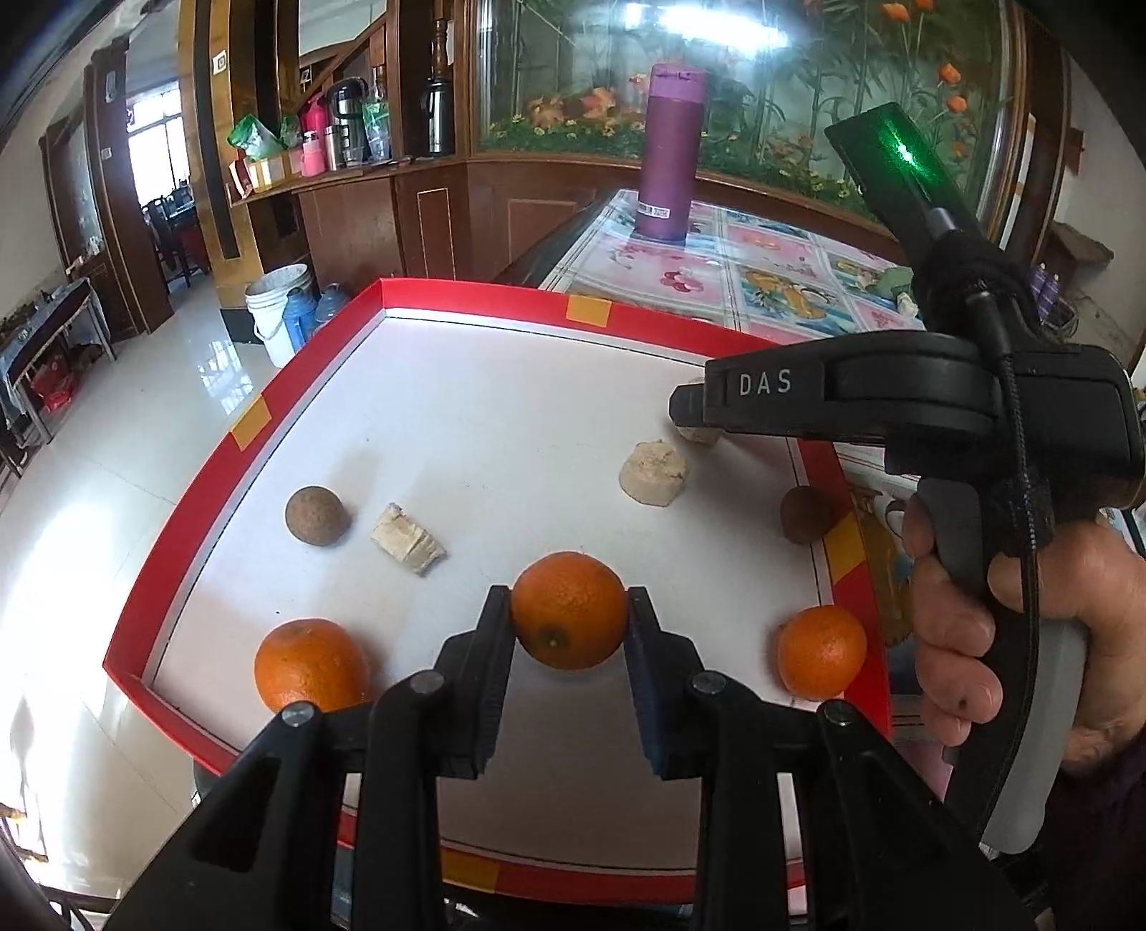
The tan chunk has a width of 25 mm.
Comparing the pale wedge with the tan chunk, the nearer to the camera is the pale wedge.
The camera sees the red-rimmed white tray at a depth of 201 mm.
